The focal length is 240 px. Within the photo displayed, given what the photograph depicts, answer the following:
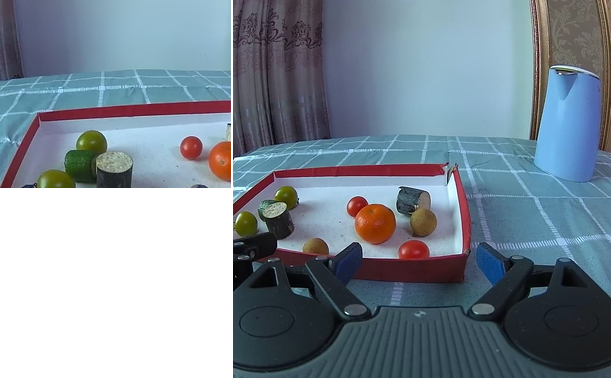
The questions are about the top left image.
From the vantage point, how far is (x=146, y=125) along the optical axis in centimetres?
33.6

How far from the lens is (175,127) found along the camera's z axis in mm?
335

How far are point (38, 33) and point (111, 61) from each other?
1.455 ft

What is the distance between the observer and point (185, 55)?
112.2 cm

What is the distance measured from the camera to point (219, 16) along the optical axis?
39.93 inches

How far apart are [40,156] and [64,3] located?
106.9cm

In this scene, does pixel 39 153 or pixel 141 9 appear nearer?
pixel 39 153

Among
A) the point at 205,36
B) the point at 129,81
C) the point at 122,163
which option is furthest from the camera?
the point at 205,36

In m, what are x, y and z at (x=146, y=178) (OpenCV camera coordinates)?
(0.032, 0.087, 0.233)

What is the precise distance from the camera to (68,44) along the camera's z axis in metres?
1.24

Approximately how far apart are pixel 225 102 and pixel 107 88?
10.15 inches

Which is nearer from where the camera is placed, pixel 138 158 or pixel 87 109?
pixel 138 158

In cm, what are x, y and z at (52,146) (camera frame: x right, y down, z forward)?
(-8.2, 6.7, 29.8)

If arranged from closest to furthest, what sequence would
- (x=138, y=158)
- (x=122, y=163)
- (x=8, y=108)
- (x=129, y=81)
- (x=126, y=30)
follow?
(x=122, y=163) < (x=138, y=158) < (x=8, y=108) < (x=129, y=81) < (x=126, y=30)

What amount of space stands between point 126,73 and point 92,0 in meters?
0.66

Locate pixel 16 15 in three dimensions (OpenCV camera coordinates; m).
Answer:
(-0.568, -0.469, 1.248)

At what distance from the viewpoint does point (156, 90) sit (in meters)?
0.51

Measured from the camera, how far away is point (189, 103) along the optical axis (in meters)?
0.34

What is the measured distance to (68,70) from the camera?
1290 millimetres

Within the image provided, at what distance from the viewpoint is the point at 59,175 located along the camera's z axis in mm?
196

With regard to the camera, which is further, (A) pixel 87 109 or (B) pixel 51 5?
(B) pixel 51 5

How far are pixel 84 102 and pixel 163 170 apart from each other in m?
0.24

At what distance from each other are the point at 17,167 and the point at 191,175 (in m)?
0.18
